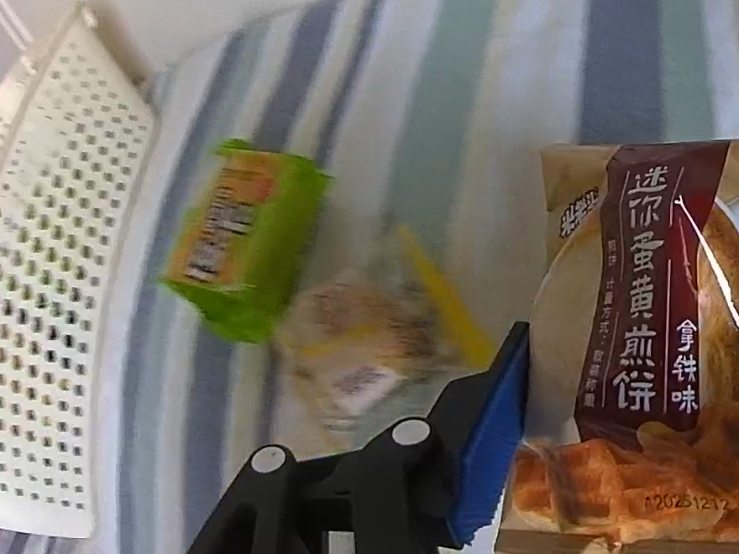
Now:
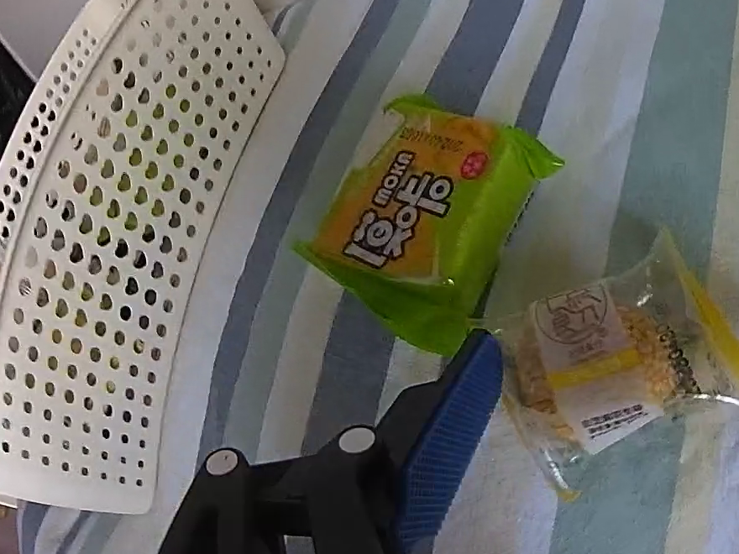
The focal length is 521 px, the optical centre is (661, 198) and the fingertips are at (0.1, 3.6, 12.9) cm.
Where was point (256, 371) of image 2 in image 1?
[149, 391]
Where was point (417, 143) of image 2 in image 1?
[231, 179]
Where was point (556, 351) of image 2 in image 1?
[314, 330]
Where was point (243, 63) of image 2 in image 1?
[120, 131]
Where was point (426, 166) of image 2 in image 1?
[237, 197]
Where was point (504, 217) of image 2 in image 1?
[293, 229]
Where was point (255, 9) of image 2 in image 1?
[128, 82]
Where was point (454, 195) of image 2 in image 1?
[254, 217]
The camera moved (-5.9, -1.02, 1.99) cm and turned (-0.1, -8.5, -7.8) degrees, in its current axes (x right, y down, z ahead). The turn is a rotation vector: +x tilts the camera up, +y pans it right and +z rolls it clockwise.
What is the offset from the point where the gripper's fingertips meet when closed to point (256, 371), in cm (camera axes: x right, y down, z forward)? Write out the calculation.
Match in image 1: (149, 391)
Lens distortion: too large to triangulate
Depth ≈ 13.7 cm
Right of the camera ≈ -14.6 cm
Down from the camera ≈ 6.2 cm
From the fingertips = (right, down, depth) - fingertips = (-14.6, 6.2, 13.7) - (0.1, 3.6, 12.9) = (-14.7, 2.6, 0.8) cm
Between the fingers? no
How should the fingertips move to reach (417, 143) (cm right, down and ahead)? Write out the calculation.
Match in image 1: (231, 179)
Lens distortion: too large to triangulate
Depth ≈ 14.6 cm
Right of the camera ≈ -7.4 cm
Down from the camera ≈ -1.7 cm
From the fingertips = (right, down, depth) - fingertips = (-7.4, -1.7, 14.6) - (0.1, 3.6, 12.9) = (-7.5, -5.3, 1.7) cm
Between the fingers? no
